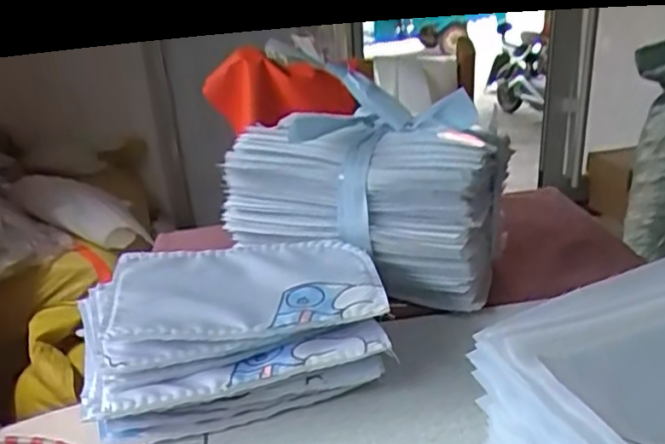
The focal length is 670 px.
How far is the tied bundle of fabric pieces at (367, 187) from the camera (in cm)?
63.6
